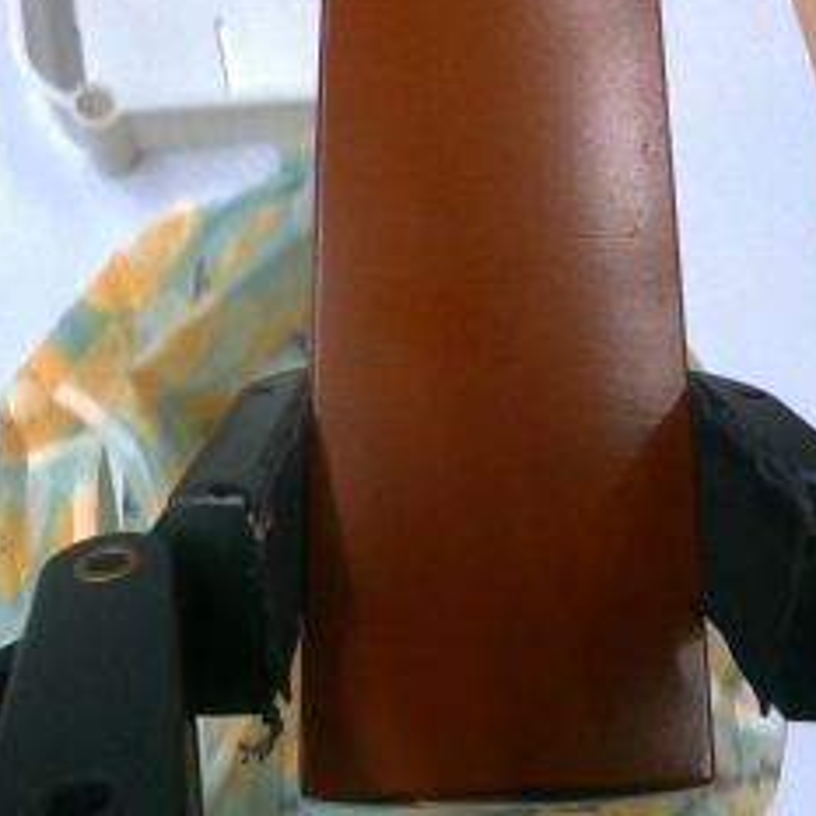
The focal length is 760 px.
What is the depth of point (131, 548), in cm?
6.7
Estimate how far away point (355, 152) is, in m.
0.092
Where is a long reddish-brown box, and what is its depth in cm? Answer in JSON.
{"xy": [502, 684], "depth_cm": 8.0}
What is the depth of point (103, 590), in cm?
6.2
